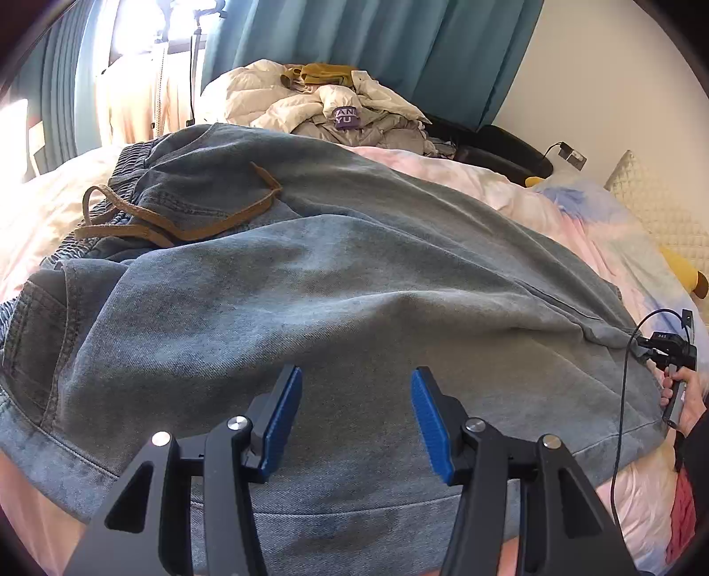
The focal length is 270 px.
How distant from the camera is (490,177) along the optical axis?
541 mm

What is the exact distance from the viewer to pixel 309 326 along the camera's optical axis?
156 mm

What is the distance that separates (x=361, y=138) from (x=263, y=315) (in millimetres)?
866

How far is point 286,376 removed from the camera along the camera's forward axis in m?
0.101

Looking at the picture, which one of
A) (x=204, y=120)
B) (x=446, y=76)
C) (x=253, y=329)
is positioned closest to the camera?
(x=253, y=329)

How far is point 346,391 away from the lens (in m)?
0.159

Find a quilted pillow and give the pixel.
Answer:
(655, 199)

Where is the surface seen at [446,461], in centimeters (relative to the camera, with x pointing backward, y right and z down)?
(-6.6, 2.7, 4.6)

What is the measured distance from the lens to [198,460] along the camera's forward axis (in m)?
0.061

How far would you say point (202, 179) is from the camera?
0.223 m

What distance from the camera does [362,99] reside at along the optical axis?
0.804m

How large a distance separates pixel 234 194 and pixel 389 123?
84.1 centimetres

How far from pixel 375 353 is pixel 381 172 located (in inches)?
10.05

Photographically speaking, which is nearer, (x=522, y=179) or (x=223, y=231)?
(x=223, y=231)

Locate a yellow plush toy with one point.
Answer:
(683,270)

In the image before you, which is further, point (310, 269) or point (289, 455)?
point (310, 269)

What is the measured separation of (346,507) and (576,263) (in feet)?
1.832

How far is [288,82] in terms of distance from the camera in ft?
2.548

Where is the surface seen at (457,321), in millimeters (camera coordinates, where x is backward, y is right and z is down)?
(-197, 79, 14)
